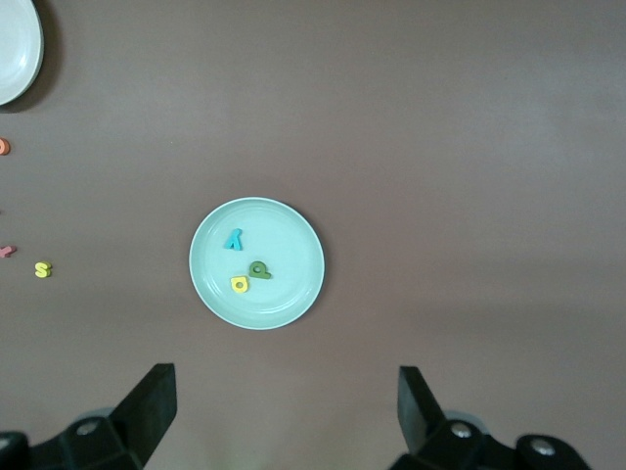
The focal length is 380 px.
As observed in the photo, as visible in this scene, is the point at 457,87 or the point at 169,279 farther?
the point at 169,279

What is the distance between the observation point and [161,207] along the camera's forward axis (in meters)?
0.571

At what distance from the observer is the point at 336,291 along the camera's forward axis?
57.6 cm

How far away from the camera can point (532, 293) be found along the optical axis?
556mm

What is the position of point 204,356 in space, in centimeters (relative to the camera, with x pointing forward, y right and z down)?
(61.2, -17.9, 19.5)

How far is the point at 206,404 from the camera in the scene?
0.628m

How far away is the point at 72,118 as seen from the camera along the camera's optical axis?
1.818ft

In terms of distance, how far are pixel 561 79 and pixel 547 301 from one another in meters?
0.310

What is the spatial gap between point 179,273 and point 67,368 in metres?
0.269

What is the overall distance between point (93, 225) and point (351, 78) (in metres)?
0.447

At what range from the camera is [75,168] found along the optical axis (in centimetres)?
56.8

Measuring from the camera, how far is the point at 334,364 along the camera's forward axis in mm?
599

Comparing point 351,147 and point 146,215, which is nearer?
point 351,147

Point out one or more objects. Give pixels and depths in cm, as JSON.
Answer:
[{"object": "day letters", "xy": [261, 271], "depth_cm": 56.8}, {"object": "pale mint-green plate", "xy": [292, 295], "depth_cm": 57.4}]

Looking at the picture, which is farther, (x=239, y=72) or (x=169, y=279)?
(x=169, y=279)

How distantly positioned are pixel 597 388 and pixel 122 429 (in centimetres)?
69.7

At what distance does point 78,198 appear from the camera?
0.577 meters

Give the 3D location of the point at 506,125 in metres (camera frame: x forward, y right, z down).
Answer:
(0.515, 0.261, -0.152)
